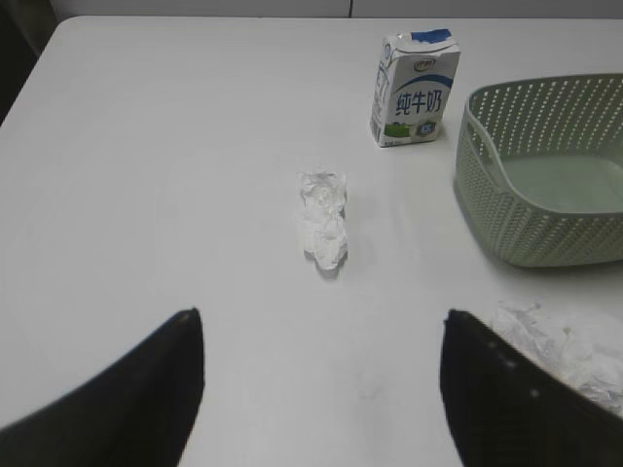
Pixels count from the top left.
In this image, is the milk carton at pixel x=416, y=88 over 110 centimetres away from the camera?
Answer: Nope
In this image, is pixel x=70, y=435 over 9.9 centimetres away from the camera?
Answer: Nope
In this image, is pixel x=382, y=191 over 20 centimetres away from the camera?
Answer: Yep
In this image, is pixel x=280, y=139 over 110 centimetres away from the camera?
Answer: Nope
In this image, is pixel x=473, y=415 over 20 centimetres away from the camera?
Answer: Nope
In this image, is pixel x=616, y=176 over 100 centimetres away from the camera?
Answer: Nope
